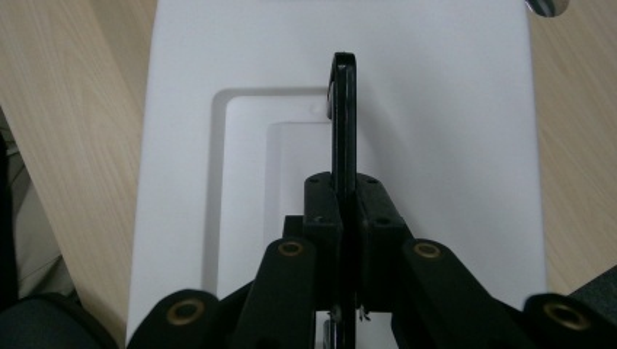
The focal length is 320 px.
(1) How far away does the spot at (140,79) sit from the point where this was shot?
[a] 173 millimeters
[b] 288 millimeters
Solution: b
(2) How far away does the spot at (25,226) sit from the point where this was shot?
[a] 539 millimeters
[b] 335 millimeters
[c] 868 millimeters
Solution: b
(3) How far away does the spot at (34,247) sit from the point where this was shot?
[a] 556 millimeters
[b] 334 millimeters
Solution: b
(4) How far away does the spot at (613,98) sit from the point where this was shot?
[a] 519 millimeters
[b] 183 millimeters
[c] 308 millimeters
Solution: c
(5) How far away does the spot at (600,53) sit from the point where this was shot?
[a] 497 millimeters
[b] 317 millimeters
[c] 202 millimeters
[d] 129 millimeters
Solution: b
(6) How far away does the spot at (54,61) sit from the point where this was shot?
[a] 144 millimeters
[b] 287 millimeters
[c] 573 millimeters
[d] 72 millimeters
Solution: b
